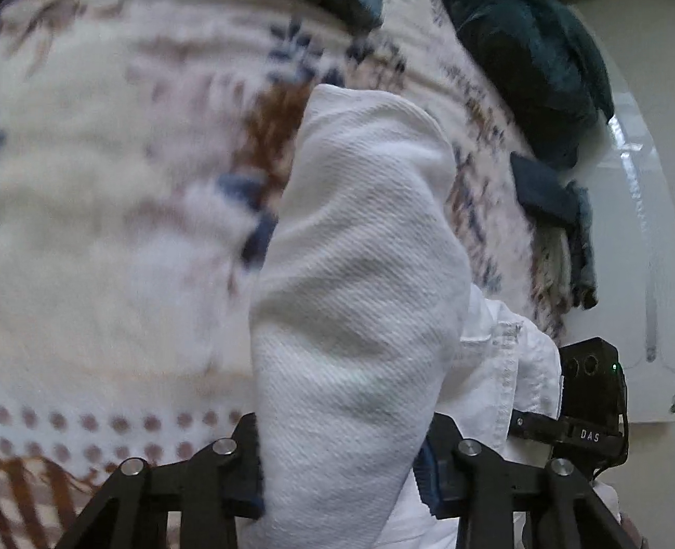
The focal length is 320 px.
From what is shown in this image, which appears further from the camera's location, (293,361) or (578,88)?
(578,88)

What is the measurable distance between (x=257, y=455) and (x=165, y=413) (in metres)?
0.130

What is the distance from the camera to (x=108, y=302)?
0.156 metres

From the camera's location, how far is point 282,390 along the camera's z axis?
7.7 centimetres

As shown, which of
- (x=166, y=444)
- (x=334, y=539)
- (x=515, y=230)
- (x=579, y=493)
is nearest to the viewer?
(x=579, y=493)

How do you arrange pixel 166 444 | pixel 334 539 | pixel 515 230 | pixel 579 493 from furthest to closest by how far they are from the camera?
pixel 515 230, pixel 166 444, pixel 334 539, pixel 579 493

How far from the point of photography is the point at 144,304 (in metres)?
0.170

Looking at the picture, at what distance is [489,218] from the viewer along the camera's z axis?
18.09 inches

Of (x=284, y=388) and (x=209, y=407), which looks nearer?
(x=284, y=388)

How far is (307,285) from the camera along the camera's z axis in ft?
0.267

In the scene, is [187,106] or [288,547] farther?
[187,106]

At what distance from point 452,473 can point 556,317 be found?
0.840m

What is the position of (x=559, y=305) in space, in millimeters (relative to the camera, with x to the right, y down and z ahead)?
(584, 71, 686)

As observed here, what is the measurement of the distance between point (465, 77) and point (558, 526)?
69.8 cm

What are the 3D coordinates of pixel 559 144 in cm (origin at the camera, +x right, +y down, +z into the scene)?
(65.8, -40.7, 72.5)

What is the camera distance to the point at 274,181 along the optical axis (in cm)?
23.2

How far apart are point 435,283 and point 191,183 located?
17.7cm

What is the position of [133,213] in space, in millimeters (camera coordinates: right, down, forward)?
(-126, -40, 165)

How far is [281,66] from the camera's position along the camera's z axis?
0.247 meters

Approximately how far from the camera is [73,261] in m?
0.142

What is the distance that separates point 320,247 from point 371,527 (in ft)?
0.279

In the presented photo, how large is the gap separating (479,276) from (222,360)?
0.355 metres

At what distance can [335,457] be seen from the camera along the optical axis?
70 mm
